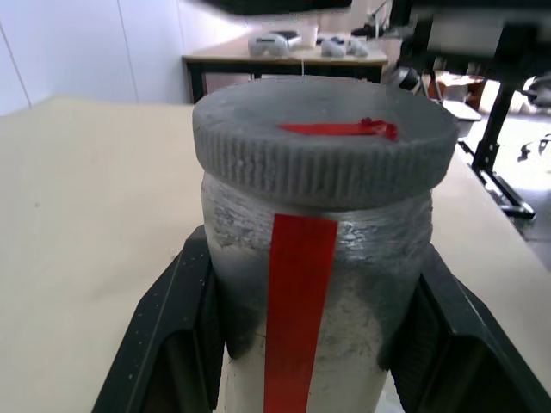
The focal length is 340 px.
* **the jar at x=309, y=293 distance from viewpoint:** 0.057 m
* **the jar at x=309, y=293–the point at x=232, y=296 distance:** 0.016 m
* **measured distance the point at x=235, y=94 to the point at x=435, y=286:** 0.054 m
